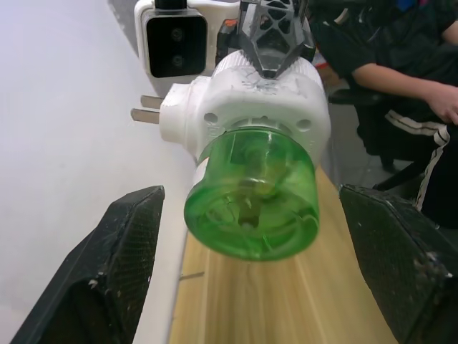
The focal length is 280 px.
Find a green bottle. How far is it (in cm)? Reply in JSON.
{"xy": [252, 206], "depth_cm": 9.2}
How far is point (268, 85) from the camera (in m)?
0.105
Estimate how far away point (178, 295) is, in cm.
43.7
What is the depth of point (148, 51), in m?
0.178
